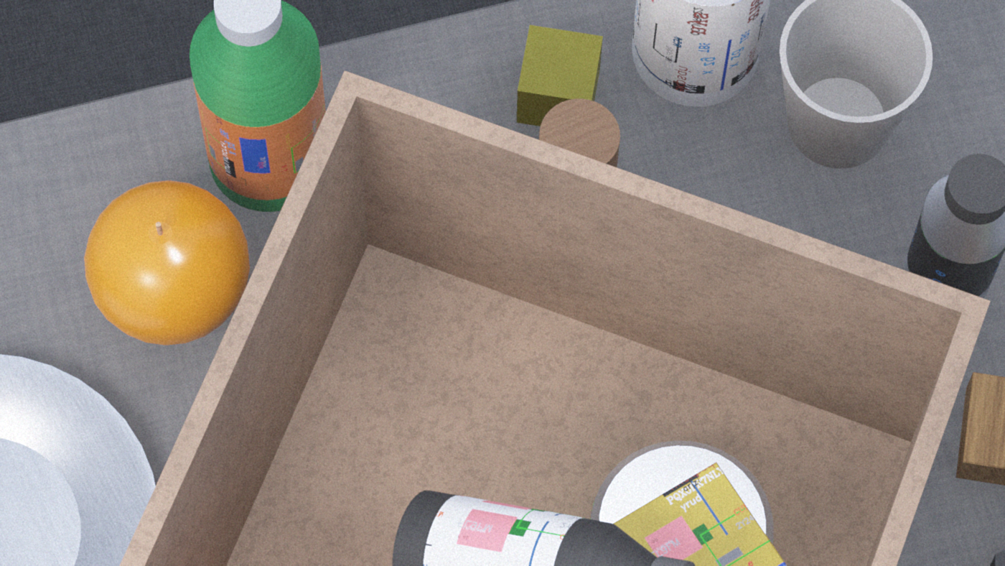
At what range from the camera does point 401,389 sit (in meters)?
1.493

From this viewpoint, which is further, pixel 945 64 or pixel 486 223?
pixel 945 64

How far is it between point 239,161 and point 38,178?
11.9cm

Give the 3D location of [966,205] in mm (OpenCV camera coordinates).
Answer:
(212, -35, 1417)

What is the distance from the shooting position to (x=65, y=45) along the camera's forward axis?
2.519 m

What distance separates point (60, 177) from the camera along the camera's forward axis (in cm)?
153.7

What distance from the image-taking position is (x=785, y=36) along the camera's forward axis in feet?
4.871

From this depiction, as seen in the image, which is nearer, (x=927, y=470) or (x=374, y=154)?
(x=927, y=470)

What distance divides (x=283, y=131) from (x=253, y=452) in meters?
0.151

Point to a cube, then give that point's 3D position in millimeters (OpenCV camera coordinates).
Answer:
(556,71), at (27, -104, 1521)

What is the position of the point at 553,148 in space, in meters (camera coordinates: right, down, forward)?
(0.022, -0.059, 1.359)

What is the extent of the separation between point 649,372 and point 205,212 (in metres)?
0.227

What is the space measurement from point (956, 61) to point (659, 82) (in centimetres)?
15.3

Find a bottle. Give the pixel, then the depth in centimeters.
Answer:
(962,227), 143.3 centimeters

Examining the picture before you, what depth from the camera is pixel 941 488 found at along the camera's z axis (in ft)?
4.856

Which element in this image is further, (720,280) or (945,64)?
(945,64)

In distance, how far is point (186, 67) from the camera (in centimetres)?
251.3

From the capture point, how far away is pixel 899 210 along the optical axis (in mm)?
1535

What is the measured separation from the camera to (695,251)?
137.9 centimetres
